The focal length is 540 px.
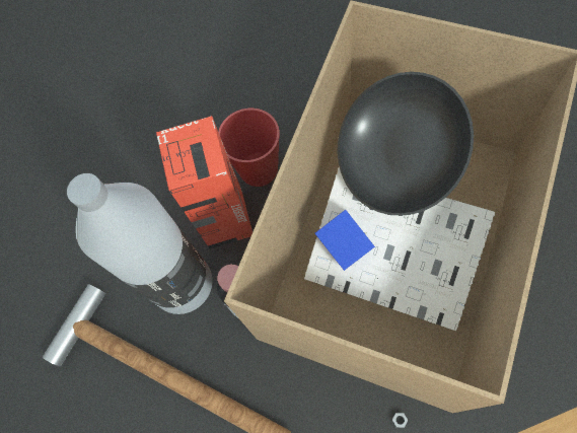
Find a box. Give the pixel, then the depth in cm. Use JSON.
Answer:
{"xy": [204, 182], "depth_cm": 58.6}

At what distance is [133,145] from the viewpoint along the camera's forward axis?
841 mm

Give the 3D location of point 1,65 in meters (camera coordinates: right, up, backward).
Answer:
(-0.497, 0.262, -0.926)

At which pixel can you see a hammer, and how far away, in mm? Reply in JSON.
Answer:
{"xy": [156, 370], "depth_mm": 681}

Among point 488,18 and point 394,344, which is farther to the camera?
point 488,18

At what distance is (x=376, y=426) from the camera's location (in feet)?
2.158

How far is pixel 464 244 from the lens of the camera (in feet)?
2.095

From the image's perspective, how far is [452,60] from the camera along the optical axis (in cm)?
65.3

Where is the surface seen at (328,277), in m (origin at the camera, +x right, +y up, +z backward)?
(0.049, -0.076, -0.672)

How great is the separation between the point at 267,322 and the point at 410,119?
301 mm

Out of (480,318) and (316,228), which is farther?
(316,228)

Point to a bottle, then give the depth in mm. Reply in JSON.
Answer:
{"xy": [139, 242], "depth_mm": 513}

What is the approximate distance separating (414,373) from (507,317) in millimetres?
110

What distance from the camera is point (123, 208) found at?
493 mm

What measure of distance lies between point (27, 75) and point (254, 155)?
1.417 ft

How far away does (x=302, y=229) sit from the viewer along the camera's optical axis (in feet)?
2.493

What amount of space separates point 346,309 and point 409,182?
0.191 m

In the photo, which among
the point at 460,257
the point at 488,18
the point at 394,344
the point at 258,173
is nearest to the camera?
the point at 460,257

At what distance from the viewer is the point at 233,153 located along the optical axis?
77.1cm

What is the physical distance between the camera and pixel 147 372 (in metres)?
0.684
